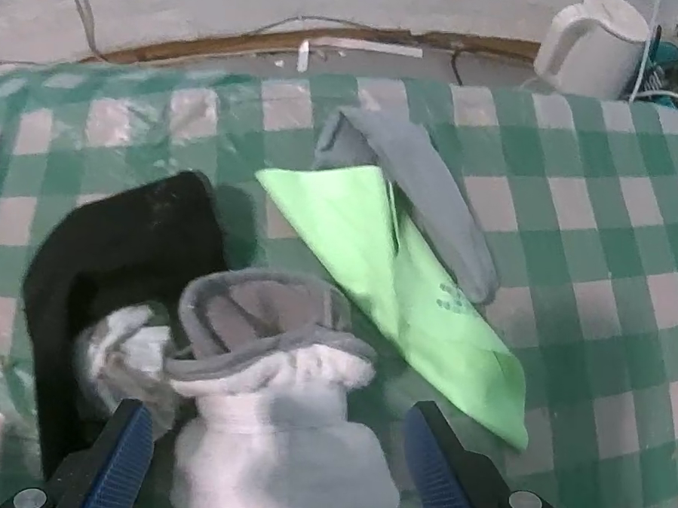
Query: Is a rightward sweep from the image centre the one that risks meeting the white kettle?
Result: yes
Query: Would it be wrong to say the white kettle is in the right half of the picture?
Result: no
